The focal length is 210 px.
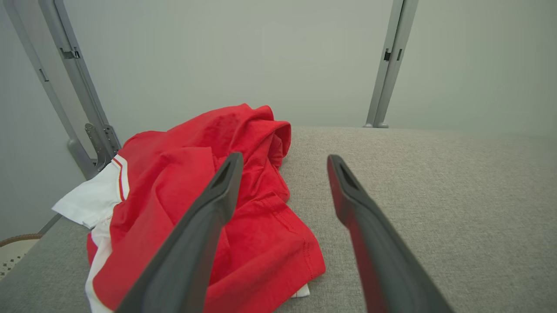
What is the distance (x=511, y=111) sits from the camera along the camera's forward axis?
0.683 metres

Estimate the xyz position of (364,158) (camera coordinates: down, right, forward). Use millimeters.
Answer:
(12, 136, 334)

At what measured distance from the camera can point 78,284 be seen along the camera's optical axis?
17.8 cm

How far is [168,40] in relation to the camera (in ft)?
1.746

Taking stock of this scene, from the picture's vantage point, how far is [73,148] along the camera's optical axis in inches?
22.81

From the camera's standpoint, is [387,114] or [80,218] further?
[387,114]

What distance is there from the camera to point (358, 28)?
58.1 centimetres

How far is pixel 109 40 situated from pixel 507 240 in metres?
0.828

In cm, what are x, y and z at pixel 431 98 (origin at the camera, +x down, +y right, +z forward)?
(-17.3, 51.2, 68.9)

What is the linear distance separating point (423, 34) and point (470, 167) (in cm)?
46.5

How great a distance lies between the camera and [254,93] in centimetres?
64.1

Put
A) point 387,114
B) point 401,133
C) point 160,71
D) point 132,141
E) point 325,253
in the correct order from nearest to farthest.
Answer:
1. point 325,253
2. point 132,141
3. point 401,133
4. point 160,71
5. point 387,114

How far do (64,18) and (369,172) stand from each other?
750 mm

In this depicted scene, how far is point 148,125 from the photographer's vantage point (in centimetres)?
66.2

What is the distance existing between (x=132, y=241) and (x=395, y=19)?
29.24 inches

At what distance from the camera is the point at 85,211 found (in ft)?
0.794

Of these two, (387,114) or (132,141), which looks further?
(387,114)

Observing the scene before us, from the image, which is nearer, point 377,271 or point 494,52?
point 377,271

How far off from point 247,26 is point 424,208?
0.551 meters

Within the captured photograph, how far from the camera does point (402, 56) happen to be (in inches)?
24.50

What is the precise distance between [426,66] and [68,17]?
976 millimetres

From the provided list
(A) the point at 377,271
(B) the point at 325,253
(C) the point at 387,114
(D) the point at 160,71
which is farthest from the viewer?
(C) the point at 387,114

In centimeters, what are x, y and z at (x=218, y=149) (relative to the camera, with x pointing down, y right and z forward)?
(-0.1, -7.0, 25.1)
